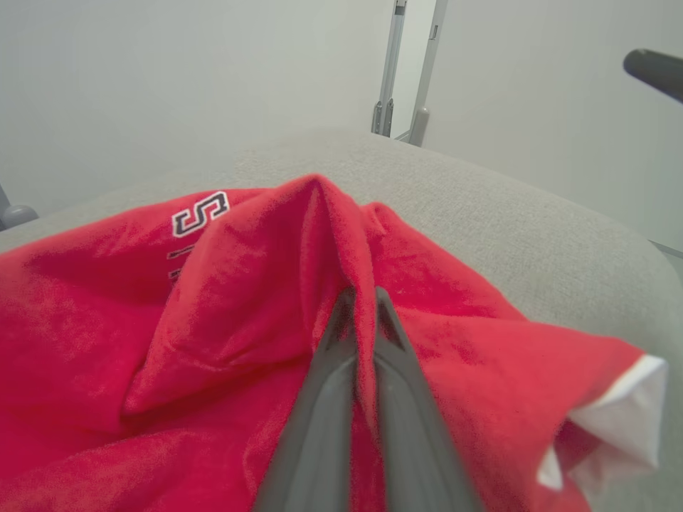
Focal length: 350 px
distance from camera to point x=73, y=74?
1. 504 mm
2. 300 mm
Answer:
1.
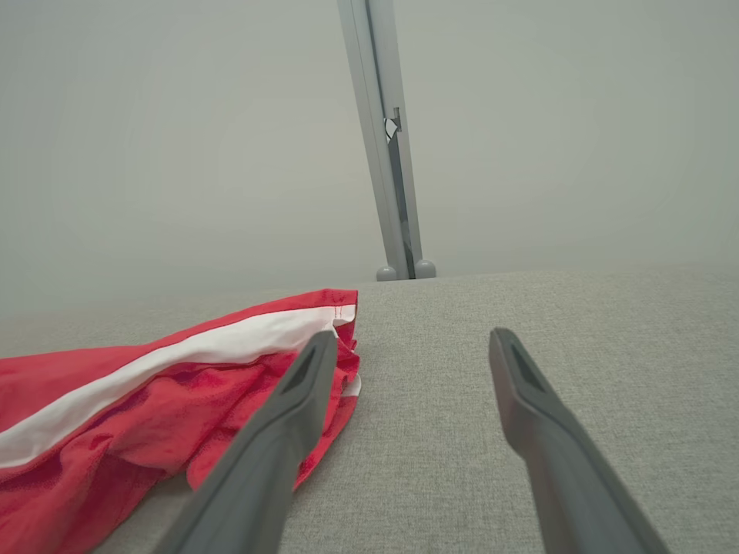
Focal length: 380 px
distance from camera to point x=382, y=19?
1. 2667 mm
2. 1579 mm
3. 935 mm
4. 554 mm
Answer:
4.
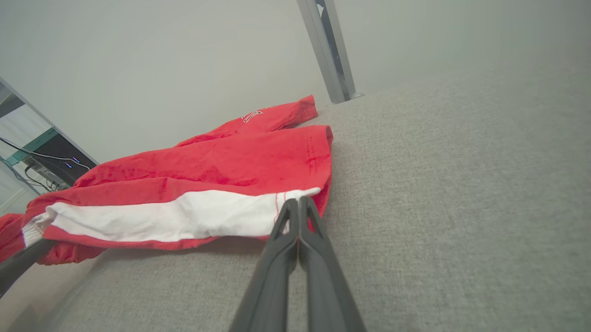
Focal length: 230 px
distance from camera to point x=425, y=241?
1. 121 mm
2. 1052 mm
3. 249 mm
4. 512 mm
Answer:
1.
